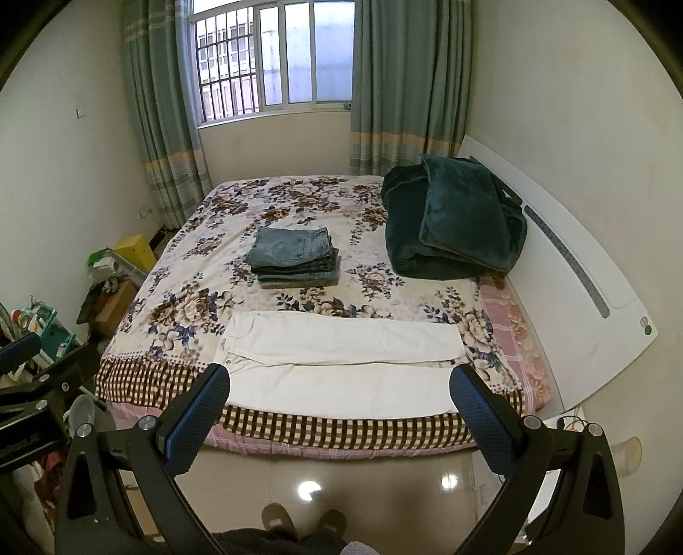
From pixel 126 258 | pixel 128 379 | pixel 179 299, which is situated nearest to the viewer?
pixel 128 379

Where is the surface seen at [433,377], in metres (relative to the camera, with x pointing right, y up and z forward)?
(0.301, -0.288, 0.773)

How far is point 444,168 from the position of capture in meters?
1.091

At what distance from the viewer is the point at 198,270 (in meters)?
1.116

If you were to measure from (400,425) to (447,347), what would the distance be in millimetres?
328

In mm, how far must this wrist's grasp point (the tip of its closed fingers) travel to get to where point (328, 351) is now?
734

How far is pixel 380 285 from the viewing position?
106.1 centimetres

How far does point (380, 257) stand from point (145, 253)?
1818 mm

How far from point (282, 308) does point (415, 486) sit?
3.109 ft

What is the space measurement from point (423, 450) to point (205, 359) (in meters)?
0.784

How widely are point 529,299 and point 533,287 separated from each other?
60 millimetres

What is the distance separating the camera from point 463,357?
2.692 ft

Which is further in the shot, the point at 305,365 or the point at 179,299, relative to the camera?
the point at 179,299

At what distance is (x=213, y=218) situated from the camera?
1439 mm

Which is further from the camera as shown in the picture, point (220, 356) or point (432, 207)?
point (432, 207)

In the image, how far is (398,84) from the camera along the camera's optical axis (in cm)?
140.2

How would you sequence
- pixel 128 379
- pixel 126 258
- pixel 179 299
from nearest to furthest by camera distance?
pixel 128 379, pixel 179 299, pixel 126 258

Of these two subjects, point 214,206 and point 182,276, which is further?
point 214,206

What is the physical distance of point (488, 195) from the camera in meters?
0.981

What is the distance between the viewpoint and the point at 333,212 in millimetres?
1447

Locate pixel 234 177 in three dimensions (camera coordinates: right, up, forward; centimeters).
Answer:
(-94.0, 97.8, 204.0)

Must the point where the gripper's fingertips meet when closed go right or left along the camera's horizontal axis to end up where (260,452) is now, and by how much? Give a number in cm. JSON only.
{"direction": "left", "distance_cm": 25.7}

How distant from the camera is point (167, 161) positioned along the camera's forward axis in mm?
1743

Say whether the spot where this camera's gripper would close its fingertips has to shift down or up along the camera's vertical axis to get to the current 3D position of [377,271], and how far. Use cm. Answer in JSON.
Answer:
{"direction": "up", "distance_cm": 10.9}

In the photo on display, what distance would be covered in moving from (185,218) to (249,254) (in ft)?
5.890

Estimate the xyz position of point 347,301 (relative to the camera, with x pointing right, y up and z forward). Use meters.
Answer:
(0.026, -0.052, 1.003)

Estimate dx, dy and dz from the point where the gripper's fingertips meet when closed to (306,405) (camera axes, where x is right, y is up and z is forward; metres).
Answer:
(-0.099, -0.305, 0.574)
